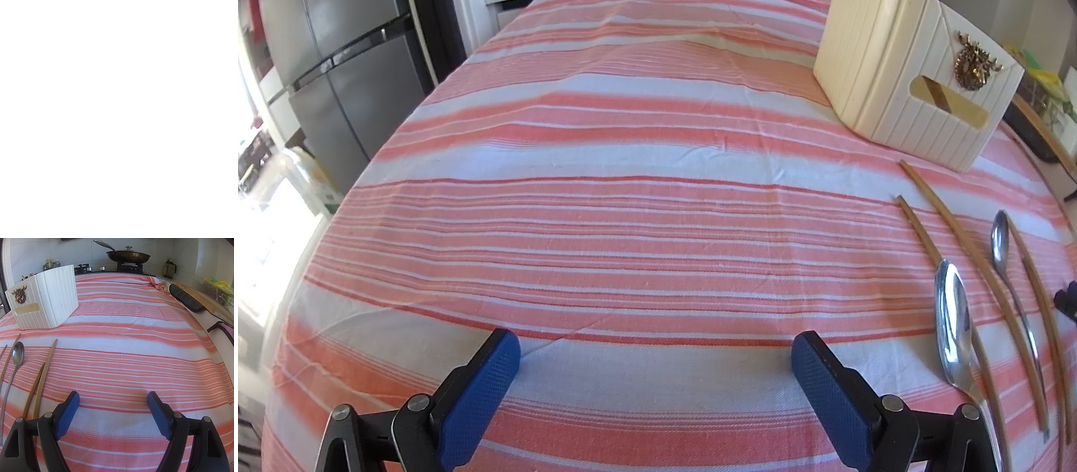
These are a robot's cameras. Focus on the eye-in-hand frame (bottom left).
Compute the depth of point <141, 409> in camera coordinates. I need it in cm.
About 10.6 centimeters
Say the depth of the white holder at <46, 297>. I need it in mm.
About 152 millimeters
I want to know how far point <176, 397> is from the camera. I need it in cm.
About 11.3 centimeters
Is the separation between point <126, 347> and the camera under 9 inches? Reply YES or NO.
YES
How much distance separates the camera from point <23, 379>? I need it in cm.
About 11.9 centimeters
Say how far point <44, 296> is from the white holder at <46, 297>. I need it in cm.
About 0.6 centimeters
